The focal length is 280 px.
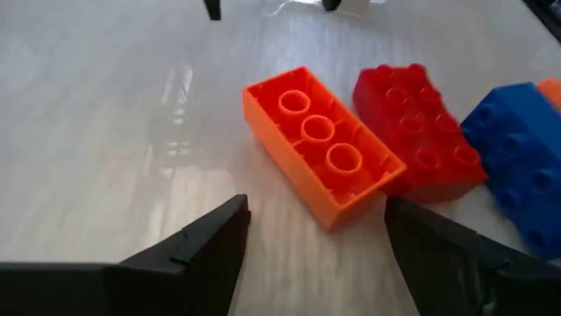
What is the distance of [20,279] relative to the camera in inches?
1.44

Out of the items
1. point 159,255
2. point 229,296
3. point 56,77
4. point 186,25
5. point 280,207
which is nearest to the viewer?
point 159,255

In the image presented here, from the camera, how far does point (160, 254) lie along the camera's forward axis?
6.4cm

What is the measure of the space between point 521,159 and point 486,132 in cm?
1.7

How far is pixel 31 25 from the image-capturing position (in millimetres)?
166

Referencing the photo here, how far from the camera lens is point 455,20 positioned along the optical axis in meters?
0.201

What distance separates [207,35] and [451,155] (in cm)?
14.8

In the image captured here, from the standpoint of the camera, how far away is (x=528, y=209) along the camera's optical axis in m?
0.111

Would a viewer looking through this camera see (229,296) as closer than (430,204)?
Yes

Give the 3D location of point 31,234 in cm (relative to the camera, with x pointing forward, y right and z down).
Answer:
(10.1, -9.1, 2.7)

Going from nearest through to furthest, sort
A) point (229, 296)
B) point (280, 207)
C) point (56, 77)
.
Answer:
point (229, 296), point (280, 207), point (56, 77)

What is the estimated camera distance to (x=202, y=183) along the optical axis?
11.7 centimetres

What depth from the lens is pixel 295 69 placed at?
0.116 m

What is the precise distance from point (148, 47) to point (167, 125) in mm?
61

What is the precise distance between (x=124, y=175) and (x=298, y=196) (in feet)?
0.238

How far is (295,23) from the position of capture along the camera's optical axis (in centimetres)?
18.5

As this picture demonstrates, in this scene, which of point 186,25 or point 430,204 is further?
point 186,25

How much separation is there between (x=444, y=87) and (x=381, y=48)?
0.146ft

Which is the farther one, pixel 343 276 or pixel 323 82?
pixel 323 82

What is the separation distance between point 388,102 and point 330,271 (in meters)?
0.073

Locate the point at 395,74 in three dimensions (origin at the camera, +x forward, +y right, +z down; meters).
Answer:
(0.129, 0.052, -0.040)

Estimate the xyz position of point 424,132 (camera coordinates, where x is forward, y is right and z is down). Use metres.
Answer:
(0.113, 0.057, -0.011)

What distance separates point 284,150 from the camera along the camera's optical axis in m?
0.106
